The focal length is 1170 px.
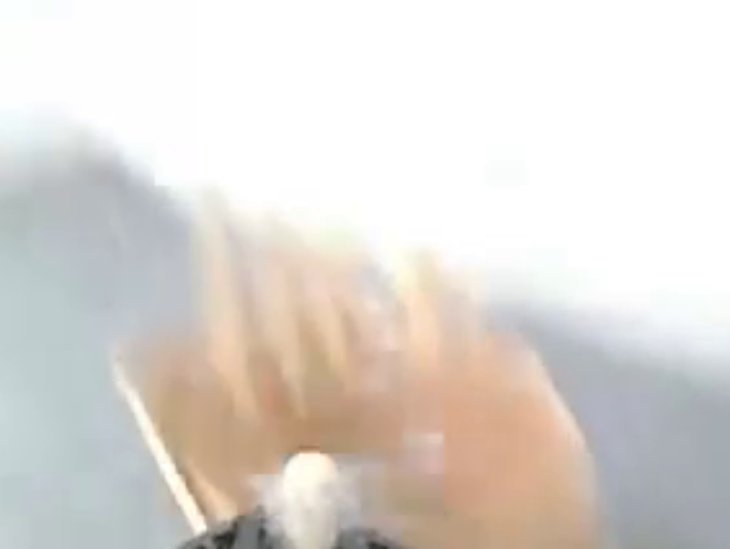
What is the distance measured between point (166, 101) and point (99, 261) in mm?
110

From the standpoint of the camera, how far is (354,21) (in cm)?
57.5

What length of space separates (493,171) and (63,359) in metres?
0.233

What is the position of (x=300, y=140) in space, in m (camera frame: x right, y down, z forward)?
(-0.035, -0.074, 0.643)

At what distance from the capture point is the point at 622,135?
1.712 feet

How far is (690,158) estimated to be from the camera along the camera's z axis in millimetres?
508

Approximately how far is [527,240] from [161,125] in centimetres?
24.6

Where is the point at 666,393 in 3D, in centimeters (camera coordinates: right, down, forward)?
(13.0, 5.1, 50.6)

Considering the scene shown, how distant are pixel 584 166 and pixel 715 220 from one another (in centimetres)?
6.4

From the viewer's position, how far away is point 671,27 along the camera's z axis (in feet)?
1.568

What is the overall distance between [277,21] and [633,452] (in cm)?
28.3

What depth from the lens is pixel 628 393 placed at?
510mm

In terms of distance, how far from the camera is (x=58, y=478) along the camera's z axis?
0.518 m

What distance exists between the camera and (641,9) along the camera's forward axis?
48.1cm

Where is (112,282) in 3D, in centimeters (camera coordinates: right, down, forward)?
(-13.5, 0.4, 62.4)

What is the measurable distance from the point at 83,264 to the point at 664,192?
0.311m

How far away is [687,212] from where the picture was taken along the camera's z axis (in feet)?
1.721

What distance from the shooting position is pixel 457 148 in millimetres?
582
